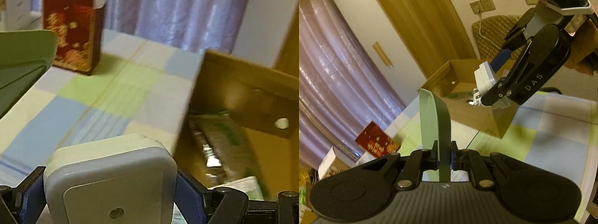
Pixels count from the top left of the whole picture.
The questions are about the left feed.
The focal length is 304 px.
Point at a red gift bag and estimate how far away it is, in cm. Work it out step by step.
Position in the image: (71, 32)
Edge pixels: (43, 28), (101, 34)
Span in pixels = √((101 − 43)² + (34 − 28)²) = 58 px
True span ≈ 11.0 cm
Distance = focal length × true span / span in pixels = 304 × 11.0 / 58 = 57.7 cm
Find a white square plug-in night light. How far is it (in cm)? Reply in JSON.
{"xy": [110, 202], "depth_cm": 12.3}
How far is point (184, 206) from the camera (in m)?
0.117
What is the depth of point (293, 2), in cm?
57.0
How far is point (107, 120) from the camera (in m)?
0.500
